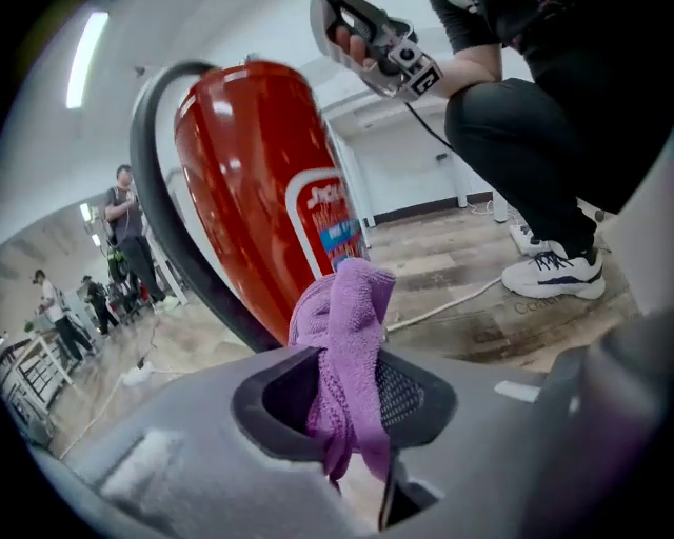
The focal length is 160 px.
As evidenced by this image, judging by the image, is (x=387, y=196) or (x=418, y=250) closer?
(x=418, y=250)

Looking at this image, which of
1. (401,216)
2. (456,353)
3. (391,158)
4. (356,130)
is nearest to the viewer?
(456,353)

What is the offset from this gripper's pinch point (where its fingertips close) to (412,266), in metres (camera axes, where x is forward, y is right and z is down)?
(0.403, 0.240, -0.054)

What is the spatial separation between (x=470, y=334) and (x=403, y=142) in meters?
1.208

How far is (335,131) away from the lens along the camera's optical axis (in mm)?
681

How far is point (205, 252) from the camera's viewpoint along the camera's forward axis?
0.611 meters

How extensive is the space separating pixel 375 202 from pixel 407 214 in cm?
26.0

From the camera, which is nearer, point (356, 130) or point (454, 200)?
point (356, 130)

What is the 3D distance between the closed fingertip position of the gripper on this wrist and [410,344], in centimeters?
22.7

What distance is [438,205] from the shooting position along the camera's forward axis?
41.87 inches

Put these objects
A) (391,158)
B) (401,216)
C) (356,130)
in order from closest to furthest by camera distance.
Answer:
(356,130) < (391,158) < (401,216)

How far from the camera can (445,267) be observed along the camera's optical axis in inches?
17.31

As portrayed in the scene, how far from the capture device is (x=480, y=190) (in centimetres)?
90.8

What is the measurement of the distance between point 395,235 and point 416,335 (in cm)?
68.5

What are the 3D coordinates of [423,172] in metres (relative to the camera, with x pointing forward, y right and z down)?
(0.973, 0.611, -0.687)

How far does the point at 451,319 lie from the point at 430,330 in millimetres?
53

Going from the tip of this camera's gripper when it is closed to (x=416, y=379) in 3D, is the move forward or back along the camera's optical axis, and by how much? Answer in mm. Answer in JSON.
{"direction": "back", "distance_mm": 50}

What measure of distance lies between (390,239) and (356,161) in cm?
65.8

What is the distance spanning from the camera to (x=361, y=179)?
3.526ft

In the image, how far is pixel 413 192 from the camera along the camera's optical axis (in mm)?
1054

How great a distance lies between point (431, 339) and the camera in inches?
10.36

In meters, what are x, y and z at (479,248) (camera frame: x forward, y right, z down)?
(0.463, 0.505, -0.065)

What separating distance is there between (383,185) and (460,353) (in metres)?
1.150

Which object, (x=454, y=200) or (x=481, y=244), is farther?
(x=454, y=200)

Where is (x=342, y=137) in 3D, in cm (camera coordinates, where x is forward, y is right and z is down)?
(78.2, 2.1, -76.1)

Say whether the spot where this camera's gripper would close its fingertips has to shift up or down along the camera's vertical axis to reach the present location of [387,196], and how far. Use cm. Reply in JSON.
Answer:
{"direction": "up", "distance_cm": 58.4}

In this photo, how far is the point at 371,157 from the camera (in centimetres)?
99.4
